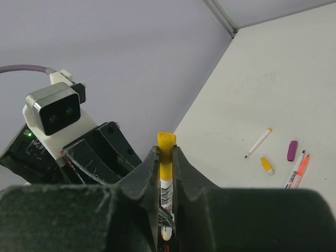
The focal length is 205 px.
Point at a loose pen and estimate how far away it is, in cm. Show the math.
Location: (258, 142)
Edges: (244, 157), (271, 128)
Size in the image = sqrt((271 - 244)**2 + (157 - 128)**2) = 40 px
Actual size ~ 9.0 cm
Depth = focal length * actual size / size in the image = 205 * 9.0 / 40 = 46.1 cm
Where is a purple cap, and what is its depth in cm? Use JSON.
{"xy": [292, 150], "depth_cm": 39.4}
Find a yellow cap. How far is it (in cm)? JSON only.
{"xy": [267, 166], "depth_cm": 41.4}
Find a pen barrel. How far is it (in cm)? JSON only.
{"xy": [165, 197], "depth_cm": 17.4}
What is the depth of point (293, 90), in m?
0.473
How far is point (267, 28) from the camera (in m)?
0.670
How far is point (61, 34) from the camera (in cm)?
59.3
